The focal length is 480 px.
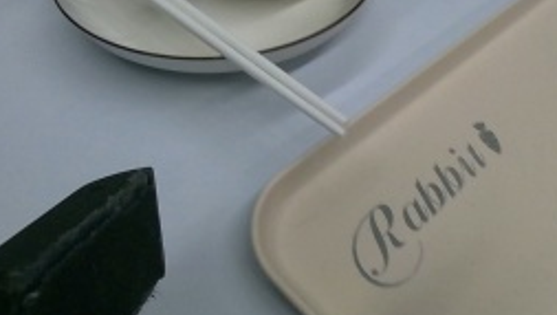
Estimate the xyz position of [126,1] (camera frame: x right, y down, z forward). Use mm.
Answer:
(-88, -92, 297)

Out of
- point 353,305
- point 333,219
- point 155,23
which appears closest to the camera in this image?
point 353,305

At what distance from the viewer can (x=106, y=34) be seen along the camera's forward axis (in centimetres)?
27.2

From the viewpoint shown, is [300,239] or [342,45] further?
[342,45]

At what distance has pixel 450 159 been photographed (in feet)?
0.73

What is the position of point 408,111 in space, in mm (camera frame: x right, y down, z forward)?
(68, -24, 243)

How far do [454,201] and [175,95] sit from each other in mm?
153

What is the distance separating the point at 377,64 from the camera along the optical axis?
0.27 metres

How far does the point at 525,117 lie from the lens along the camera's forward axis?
0.773 feet

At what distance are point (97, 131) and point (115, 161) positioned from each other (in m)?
0.02

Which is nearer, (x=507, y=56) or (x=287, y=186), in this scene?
(x=287, y=186)

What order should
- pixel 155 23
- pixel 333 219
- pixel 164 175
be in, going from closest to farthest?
pixel 333 219, pixel 164 175, pixel 155 23

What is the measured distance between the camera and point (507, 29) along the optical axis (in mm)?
275

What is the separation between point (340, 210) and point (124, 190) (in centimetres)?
14.1

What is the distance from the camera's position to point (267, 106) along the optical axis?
255mm

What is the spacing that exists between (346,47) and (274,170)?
96 mm

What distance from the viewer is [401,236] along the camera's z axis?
0.20 meters

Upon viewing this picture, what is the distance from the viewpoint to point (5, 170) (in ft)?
0.80

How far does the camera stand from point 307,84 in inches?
10.35

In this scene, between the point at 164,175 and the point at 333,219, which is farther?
the point at 164,175

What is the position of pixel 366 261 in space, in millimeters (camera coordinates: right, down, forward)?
(37, 43, 197)

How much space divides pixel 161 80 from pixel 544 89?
0.691 feet
